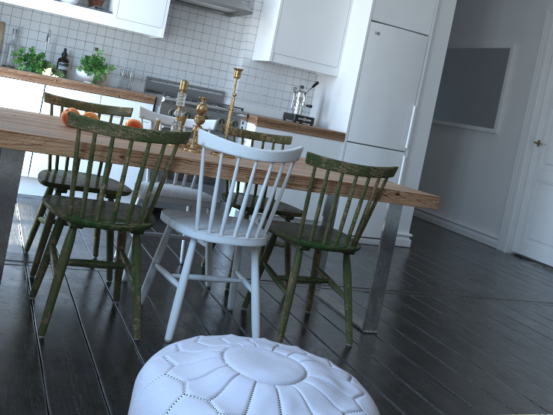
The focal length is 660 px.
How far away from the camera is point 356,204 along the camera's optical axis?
5.42 metres

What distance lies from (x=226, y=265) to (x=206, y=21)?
245cm

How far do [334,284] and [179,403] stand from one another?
5.79ft

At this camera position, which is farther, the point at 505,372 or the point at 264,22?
the point at 264,22

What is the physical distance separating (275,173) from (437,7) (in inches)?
131

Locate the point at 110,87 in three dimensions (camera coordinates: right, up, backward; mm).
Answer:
(-1249, 900, -4860)

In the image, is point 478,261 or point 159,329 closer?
point 159,329

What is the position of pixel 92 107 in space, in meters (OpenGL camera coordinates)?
(-0.98, 0.53, -3.43)

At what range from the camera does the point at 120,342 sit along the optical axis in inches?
100

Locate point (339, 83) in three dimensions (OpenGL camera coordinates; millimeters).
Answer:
(531, 1038, -5443)

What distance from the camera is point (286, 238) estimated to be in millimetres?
2899

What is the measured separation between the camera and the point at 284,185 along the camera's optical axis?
2.71 m

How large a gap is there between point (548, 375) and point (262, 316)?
1355mm

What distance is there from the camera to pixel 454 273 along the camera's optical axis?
511 centimetres

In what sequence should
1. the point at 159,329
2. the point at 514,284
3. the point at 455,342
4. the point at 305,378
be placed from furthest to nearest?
the point at 514,284, the point at 455,342, the point at 159,329, the point at 305,378

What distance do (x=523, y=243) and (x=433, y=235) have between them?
2.81ft

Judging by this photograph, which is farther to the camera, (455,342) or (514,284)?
(514,284)

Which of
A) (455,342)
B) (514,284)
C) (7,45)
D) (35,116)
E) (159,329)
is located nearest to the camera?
(159,329)

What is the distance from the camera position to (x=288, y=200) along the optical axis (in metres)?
5.19

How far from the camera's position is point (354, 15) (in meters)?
5.34

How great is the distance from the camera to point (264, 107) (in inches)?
224

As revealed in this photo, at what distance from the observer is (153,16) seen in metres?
4.90

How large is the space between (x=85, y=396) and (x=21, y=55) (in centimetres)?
322
